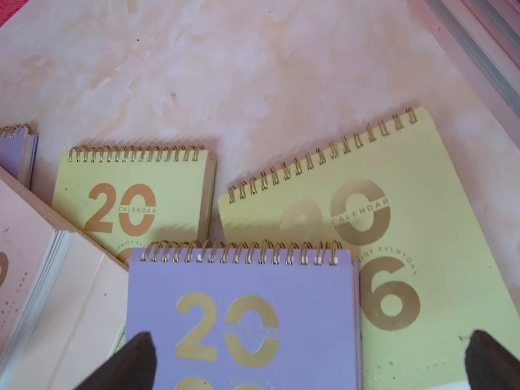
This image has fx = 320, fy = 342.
Is the lilac calendar at (249, 316) located on the left relative to the gripper in this image? Return JSON. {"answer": true}
distance from camera to the lilac calendar at (249, 316) (millimeters)? No need to be exact. Return JSON. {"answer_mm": 195}
